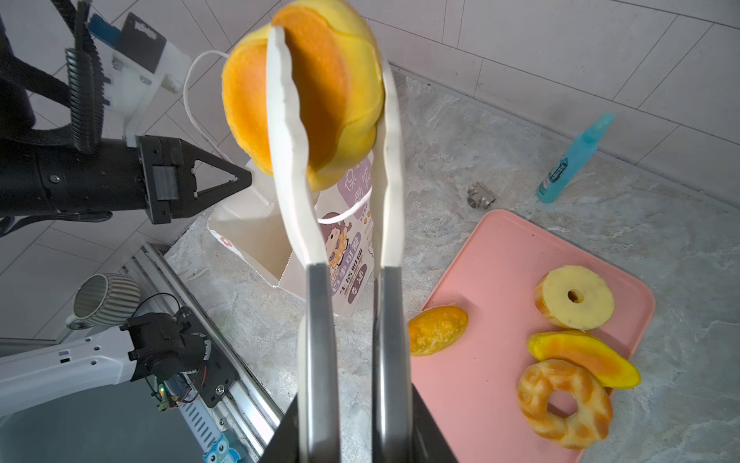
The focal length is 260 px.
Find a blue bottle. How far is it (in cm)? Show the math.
Pixel: (572, 168)
Edges: (541, 200), (610, 113)
Span in the image = √((610 − 541)² + (200 − 113)²) = 111 px
Real span ≈ 16.3 cm
Depth = focal length × real span ÷ span in the image = 260 × 16.3 ÷ 111 = 38.2 cm
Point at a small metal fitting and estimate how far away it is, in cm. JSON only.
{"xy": [480, 196], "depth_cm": 48.4}
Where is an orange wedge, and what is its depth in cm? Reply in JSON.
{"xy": [580, 359], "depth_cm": 35.9}
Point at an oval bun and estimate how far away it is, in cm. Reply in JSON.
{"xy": [438, 328], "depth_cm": 39.6}
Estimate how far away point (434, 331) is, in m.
0.395
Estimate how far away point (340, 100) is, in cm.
9.3
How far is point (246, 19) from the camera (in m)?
0.557
